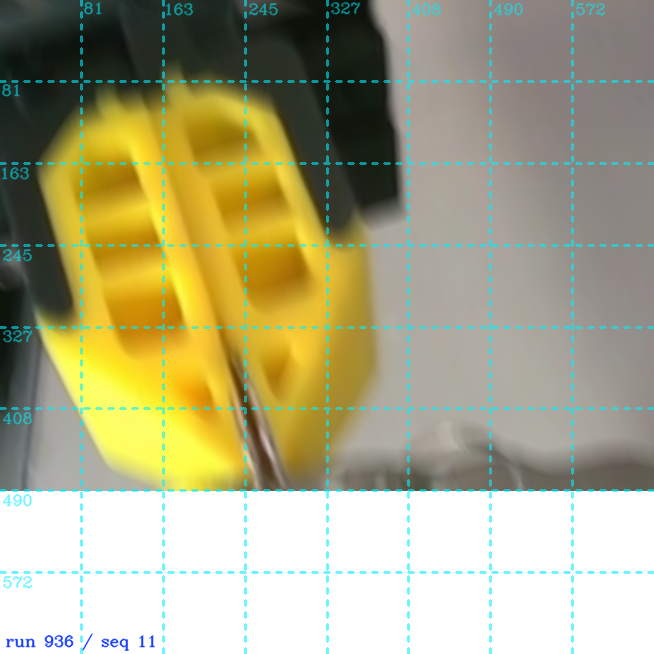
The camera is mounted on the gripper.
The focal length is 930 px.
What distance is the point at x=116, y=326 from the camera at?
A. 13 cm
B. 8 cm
A. 13 cm
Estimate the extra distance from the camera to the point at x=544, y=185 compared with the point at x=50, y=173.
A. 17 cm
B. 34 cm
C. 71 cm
B. 34 cm
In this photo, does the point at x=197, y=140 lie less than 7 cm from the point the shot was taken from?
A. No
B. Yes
A. No
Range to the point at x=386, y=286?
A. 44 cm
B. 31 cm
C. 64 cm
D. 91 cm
A. 44 cm
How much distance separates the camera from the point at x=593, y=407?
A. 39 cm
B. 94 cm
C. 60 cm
A. 39 cm
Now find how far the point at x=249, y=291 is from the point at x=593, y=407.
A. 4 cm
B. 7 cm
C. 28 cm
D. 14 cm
C. 28 cm
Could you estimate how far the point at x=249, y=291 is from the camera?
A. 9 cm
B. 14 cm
B. 14 cm
